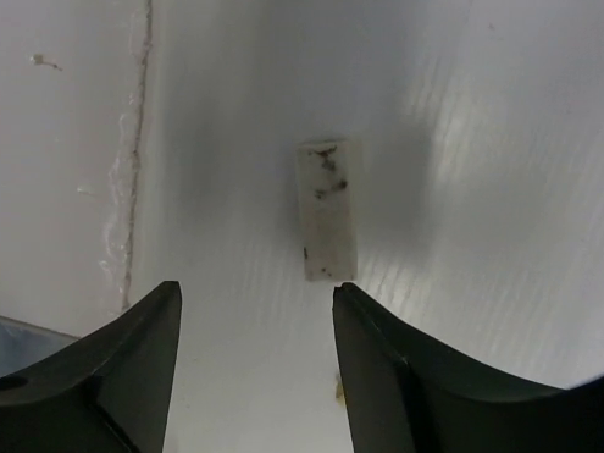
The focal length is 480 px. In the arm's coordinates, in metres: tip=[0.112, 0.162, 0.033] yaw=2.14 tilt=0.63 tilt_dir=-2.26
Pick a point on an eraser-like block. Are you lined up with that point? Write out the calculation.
Eraser-like block: at (323, 164)
Where the gripper would land if lowered vertically: (283, 249)
Offset right in the picture ≈ 0.015 m
Offset up in the picture ≈ 0.035 m
Picture right, in the arm's axes = (cos(yaw), sin(yaw)) = (cos(2.14), sin(2.14)) = (-0.539, 0.842)
Picture up, in the arm's axes = (-sin(yaw), cos(yaw)) = (-0.842, -0.539)
Move = offset right × picture right + offset up × picture up = 0.015 × (-0.539, 0.842) + 0.035 × (-0.842, -0.539) = (-0.038, -0.006) m
New position = tip + move = (0.112, 0.162) + (-0.038, -0.006) = (0.074, 0.156) m
Distance to move = √((-0.038)² + (-0.006)²) = 0.038 m
Lined up (within 0.02 m)? 0.038 ≥ 0.02, so no
